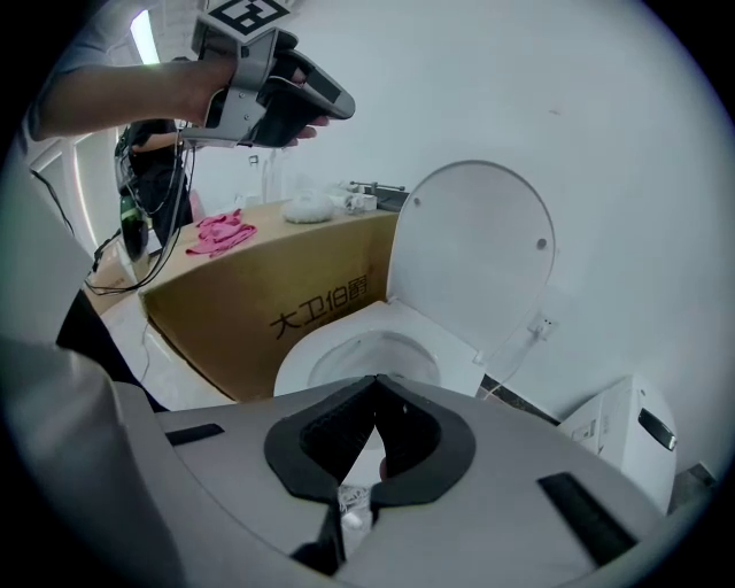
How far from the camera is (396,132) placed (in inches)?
20.37

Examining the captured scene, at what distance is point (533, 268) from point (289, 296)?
523 mm

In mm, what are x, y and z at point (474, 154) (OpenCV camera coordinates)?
(298, -406, 388)

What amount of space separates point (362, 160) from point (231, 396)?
1033 mm

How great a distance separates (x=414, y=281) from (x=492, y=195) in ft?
0.90

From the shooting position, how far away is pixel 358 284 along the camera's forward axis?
57.7 cm

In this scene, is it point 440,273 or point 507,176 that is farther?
point 440,273

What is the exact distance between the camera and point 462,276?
36.0cm

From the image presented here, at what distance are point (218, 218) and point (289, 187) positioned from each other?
1.04 m

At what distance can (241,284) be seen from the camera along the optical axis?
0.996 ft

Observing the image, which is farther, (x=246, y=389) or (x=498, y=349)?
(x=246, y=389)

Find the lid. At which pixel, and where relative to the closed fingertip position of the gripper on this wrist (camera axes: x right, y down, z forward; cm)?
(476, 248), offset (21.5, -14.2, 21.2)

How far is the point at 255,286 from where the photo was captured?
329 mm

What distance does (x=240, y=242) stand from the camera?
307mm

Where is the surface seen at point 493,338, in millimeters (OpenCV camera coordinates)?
(273, 105, 344)

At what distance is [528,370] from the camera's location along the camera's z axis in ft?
1.60

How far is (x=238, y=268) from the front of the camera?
0.28 metres

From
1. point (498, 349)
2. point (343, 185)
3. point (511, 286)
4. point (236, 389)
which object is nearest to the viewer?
point (511, 286)
